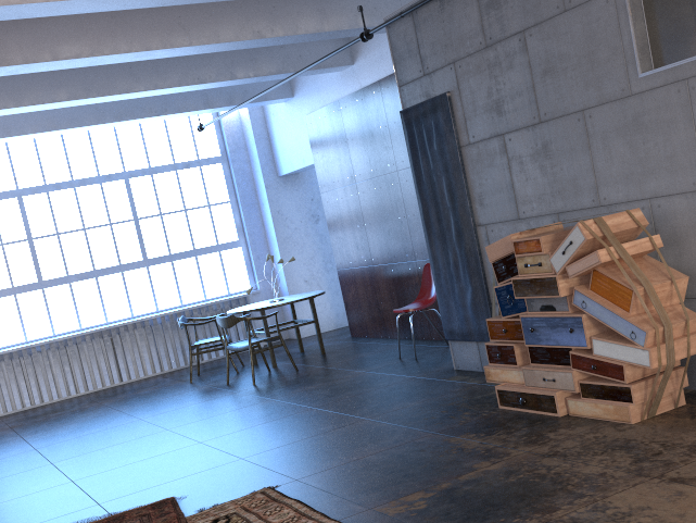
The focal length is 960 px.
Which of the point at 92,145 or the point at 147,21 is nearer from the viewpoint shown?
the point at 147,21

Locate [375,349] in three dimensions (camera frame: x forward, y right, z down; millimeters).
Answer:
(11851, 337, 1090)

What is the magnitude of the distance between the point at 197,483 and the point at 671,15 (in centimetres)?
449

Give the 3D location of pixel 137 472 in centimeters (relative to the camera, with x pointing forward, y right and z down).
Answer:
(765, -168, 168)

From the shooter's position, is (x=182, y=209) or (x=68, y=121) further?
(x=182, y=209)

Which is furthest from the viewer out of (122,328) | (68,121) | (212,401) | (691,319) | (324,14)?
(122,328)

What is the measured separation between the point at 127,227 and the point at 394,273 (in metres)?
4.52

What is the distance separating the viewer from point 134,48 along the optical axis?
29.0 ft

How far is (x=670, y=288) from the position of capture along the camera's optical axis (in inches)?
234

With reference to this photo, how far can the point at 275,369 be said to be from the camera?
12016 millimetres

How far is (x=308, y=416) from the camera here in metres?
8.41

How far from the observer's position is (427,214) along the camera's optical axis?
356 inches

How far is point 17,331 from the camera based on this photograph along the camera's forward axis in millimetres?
13671

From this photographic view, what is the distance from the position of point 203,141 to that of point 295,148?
5.64ft

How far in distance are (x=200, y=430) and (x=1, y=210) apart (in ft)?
20.7

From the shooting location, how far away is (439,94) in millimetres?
8527

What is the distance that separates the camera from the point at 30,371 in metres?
13.4

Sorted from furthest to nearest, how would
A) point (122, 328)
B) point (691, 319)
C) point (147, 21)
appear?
point (122, 328), point (147, 21), point (691, 319)

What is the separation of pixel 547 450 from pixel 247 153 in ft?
33.5

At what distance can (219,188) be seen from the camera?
592 inches

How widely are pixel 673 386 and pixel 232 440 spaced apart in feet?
12.3

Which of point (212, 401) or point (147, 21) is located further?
point (212, 401)

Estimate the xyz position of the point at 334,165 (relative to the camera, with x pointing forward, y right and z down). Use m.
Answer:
(13.00, -0.17, -1.27)
